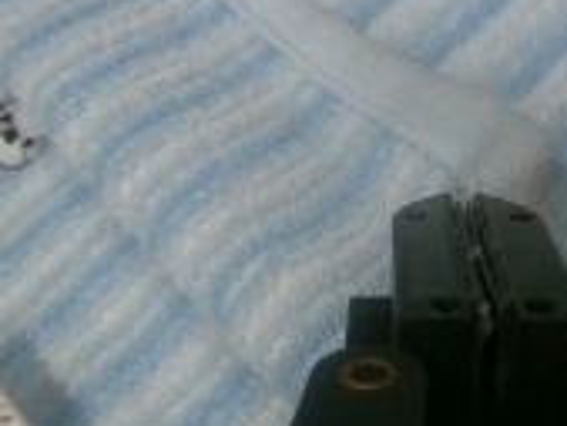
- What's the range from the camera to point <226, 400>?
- Approximately 11.9 cm
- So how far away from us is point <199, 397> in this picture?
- Approximately 12.1 cm
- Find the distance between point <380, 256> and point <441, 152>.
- Approximately 2.2 cm
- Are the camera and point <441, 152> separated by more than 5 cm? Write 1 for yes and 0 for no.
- 1
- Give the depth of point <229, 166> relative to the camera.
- Approximately 14.7 cm
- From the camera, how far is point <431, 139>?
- Approximately 13.0 cm
